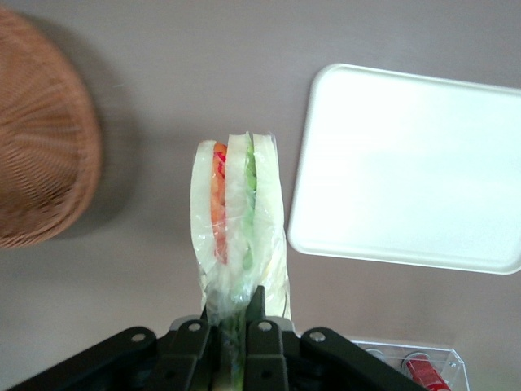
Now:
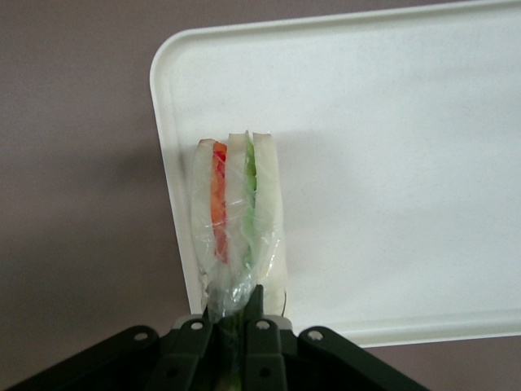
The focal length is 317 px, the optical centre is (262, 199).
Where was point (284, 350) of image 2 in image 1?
on the gripper
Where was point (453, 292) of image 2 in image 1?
[435, 239]
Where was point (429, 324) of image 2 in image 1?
[417, 256]
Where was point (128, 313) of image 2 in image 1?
hidden
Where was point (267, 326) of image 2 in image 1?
on the gripper
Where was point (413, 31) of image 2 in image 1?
[452, 88]
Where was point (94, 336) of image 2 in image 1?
hidden
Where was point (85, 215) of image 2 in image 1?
hidden
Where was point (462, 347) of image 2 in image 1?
[431, 274]
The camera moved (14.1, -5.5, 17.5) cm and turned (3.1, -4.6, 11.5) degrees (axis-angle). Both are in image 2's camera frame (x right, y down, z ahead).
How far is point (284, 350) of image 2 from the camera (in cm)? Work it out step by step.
In image 1: it moves with the camera, so can't triangulate
Depth ≈ 10.9 cm
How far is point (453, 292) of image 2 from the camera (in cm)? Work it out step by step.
In image 1: (435, 239)
Lens distortion: small
Corrected for the turn = (435, 239) rotated by (-3.1, 4.6, -11.5) degrees = (477, 219)
Disparity in y = 219 - 292 = -73 px
Pixels from centre = 219 - 199 = 20 px
Depth = (focal length * move down - pixels from centre * move ahead) / disparity = (317 * (-5.5) - 20 * 17.5) / (-73) = (-1743.5 - 350) / (-73) = -2093.5 / (-73) = 28.7 cm
